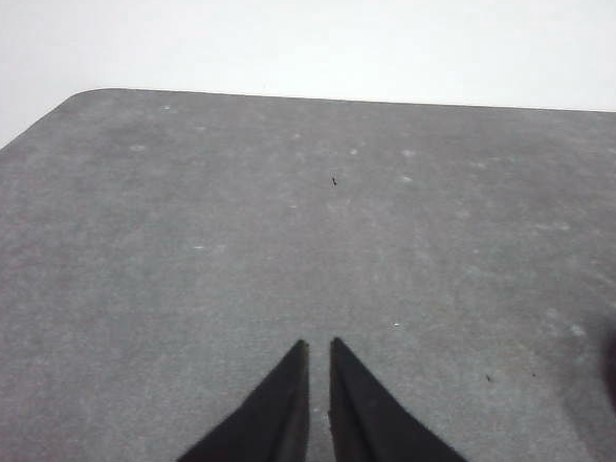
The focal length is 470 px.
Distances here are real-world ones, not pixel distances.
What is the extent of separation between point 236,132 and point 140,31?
22.2 centimetres

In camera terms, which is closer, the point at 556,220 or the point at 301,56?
the point at 556,220

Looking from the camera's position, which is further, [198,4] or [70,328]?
[198,4]

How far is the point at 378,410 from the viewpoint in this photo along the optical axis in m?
0.09

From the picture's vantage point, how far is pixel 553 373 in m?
0.28

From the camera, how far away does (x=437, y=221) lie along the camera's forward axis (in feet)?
1.39

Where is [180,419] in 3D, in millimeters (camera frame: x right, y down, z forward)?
(-64, 95, 240)

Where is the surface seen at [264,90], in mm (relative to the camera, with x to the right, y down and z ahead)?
(-64, -209, 714)

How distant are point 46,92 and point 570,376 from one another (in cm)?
74.0

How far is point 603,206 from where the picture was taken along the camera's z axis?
18.27 inches

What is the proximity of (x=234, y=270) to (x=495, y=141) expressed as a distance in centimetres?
41.2

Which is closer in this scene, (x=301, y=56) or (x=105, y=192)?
(x=105, y=192)

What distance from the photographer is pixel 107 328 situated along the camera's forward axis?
29.2 centimetres

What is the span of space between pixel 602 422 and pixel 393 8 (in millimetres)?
577

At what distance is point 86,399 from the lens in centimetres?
24.8

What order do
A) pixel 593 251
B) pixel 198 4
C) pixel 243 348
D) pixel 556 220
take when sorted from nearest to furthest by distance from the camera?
pixel 243 348 < pixel 593 251 < pixel 556 220 < pixel 198 4

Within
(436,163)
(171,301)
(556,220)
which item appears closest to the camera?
(171,301)

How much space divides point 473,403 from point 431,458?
20.7 centimetres

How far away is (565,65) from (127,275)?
0.69 metres

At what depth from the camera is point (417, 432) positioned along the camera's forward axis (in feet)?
0.26

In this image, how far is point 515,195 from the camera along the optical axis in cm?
47.7

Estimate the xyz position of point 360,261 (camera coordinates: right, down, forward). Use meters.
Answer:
(0.041, 0.023, 0.364)

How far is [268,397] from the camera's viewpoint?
0.09 metres
